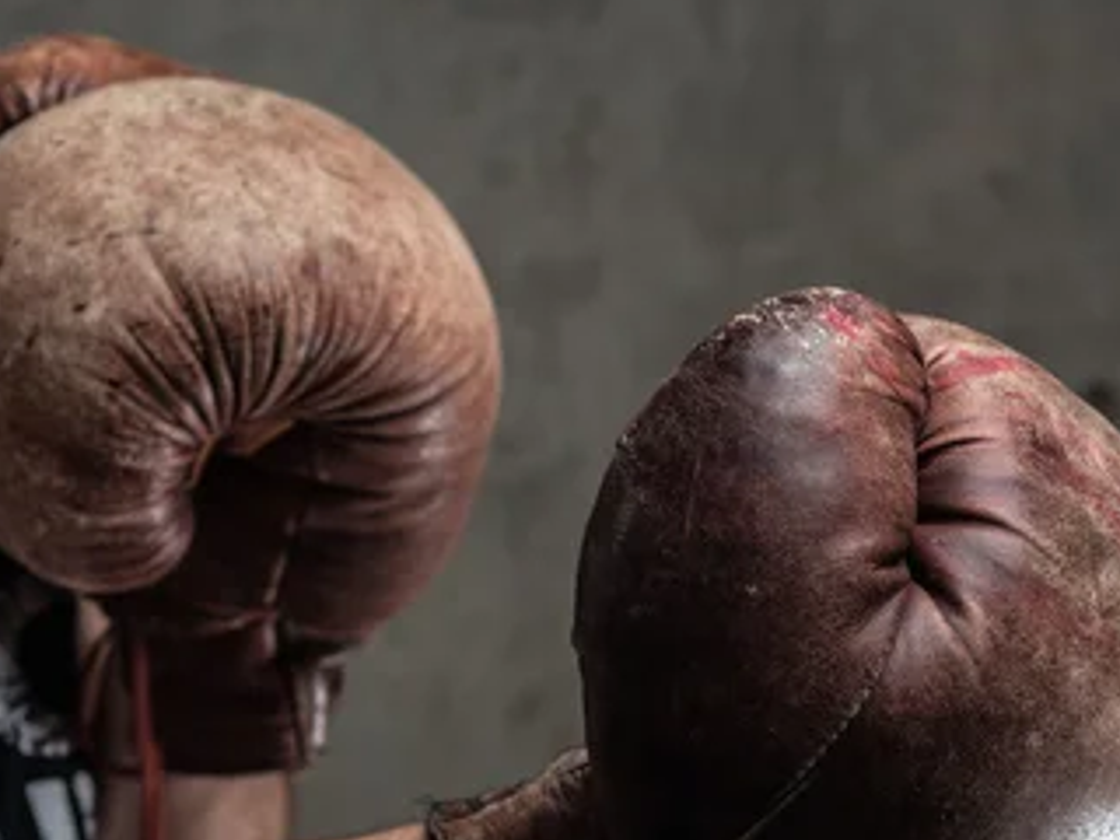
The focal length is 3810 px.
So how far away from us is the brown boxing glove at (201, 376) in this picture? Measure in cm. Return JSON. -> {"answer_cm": 115.8}
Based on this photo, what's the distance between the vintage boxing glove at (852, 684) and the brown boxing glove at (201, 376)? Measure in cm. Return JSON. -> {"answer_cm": 31.4}
